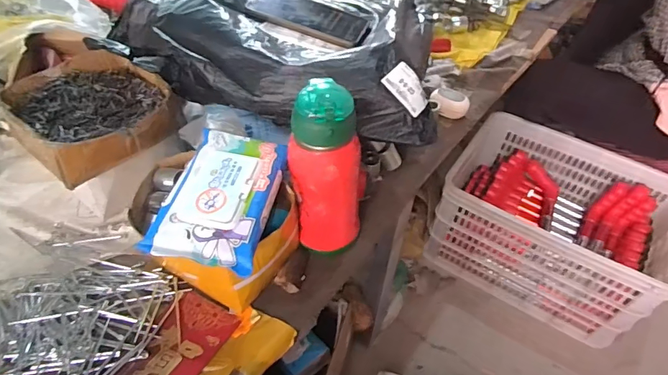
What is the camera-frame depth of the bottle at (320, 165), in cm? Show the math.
Edge pixels: (313, 78), (337, 251)
Physical span parallel to the image plane ~ 19.5 cm
Apparent span = sqrt((337 - 313)**2 + (251 - 78)**2) = 175 px
Focal length ~ 440 px
Distance from the camera = focal length * physical span / apparent span = 440 * 19.5 / 175 = 49.0 cm
